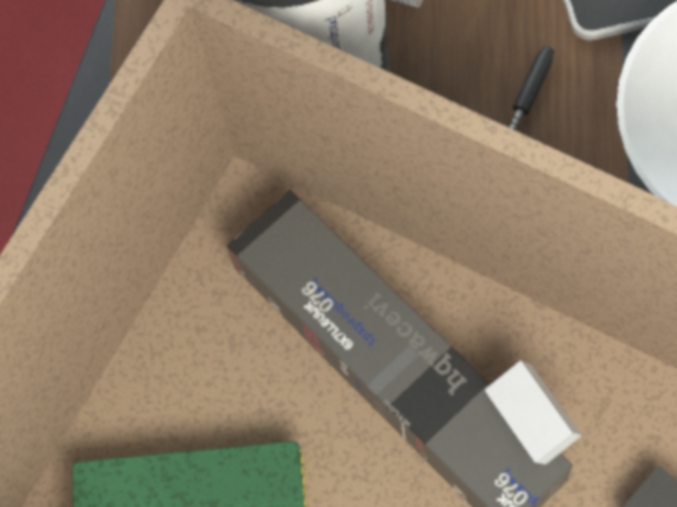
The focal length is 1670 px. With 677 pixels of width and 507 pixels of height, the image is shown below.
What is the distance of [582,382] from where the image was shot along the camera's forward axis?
849 millimetres

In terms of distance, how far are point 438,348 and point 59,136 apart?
0.248m

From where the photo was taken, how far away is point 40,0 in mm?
2015

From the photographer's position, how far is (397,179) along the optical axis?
0.809 metres

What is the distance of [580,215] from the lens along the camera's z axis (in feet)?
2.403

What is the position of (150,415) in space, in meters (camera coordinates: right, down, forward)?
(-0.095, 0.082, 0.858)

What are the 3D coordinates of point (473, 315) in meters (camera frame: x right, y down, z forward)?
(0.070, 0.032, 0.865)

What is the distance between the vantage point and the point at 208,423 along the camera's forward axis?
855 millimetres

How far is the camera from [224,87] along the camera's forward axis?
2.680 ft

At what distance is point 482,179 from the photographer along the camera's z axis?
29.66 inches

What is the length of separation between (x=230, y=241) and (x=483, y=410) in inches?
6.10

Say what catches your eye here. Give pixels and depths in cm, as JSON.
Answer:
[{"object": "plug", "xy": [532, 83], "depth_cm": 90.1}, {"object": "block", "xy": [533, 412], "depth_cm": 78.7}]

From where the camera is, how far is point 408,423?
2.660ft
